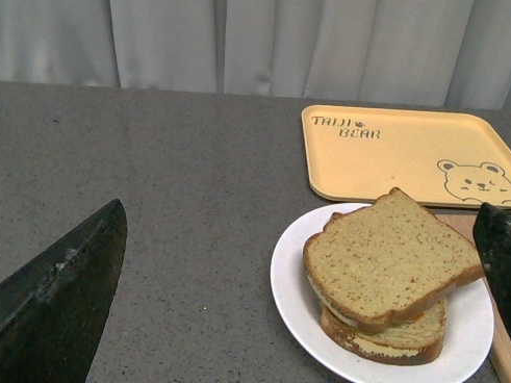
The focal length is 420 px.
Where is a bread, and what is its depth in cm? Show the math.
Location: (382, 262)
Edges: (361, 210), (419, 312)
Span in the image = sqrt((419 - 361)**2 + (312 - 210)**2) = 117 px
True span ~ 11.0 cm
Depth = focal length * true span / span in the image = 420 * 11.0 / 117 = 39.5 cm
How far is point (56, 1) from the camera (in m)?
0.653
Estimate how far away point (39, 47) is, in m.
0.725
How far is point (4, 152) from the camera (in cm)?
57.5
